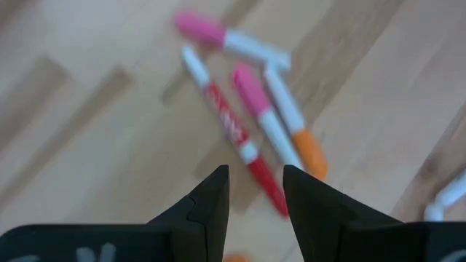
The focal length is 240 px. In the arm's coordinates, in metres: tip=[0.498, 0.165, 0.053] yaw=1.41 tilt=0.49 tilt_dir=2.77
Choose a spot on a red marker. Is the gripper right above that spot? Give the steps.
Red marker: pixel (233, 135)
Where the gripper would land: (239, 168)
Gap right in the picture ≈ -0.005 m
Gap up in the picture ≈ 0.024 m
Picture right, in the arm's axes = (cos(yaw), sin(yaw)) = (cos(1.41), sin(1.41)) = (0.160, 0.987)
Picture up, in the arm's axes = (-sin(yaw), cos(yaw)) = (-0.987, 0.160)
Move = gap right × picture right + gap up × picture up = -0.005 × (0.160, 0.987) + 0.024 × (-0.987, 0.160) = (-0.024, -0.001) m
Goal = tip + move = (0.498, 0.165) + (-0.024, -0.001) = (0.474, 0.164) m
Length of the move = √((-0.024)² + (-0.001)²) = 0.024 m
Lined up (within 0.02 m)? 0.024 ≥ 0.02, so no
